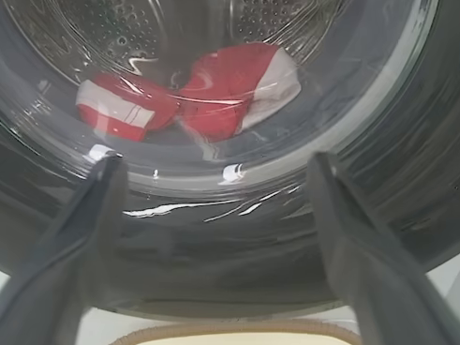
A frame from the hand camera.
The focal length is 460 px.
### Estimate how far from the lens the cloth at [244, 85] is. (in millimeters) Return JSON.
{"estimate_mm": 402}

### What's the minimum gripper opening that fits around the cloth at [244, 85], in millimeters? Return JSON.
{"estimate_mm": 72}

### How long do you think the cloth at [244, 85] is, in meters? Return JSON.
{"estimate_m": 0.109}

